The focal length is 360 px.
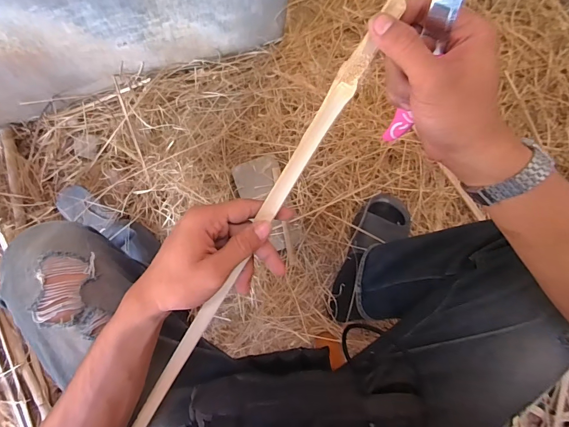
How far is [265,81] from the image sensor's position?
2.719 feet

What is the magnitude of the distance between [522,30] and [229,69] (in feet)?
2.205

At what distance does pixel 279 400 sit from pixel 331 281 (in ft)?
1.532

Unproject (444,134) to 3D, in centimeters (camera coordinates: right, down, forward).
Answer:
(11.6, -5.9, 27.4)

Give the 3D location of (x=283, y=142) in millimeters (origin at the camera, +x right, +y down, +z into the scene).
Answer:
(-7, -159, 801)

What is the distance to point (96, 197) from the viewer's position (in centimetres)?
77.5

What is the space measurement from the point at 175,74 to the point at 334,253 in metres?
0.562

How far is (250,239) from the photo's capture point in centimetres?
30.7

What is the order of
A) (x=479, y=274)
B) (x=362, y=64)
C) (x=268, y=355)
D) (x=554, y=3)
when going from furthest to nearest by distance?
(x=554, y=3) → (x=268, y=355) → (x=479, y=274) → (x=362, y=64)

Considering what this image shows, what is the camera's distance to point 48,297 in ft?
1.063

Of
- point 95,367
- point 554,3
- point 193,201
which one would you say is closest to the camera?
point 95,367

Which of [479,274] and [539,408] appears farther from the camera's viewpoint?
[539,408]

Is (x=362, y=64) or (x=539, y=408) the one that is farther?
(x=539, y=408)

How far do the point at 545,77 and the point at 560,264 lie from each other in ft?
2.396

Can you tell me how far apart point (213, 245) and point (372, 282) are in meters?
0.445

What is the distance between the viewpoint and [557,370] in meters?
0.386

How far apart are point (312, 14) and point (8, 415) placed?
1.148 meters

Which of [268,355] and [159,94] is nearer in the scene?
[268,355]

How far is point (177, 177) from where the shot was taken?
747 millimetres

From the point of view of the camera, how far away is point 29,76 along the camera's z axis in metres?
0.672

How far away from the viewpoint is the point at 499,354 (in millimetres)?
403

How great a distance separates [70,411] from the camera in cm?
31.2

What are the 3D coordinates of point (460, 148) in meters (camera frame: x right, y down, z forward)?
(0.130, -0.049, 0.281)
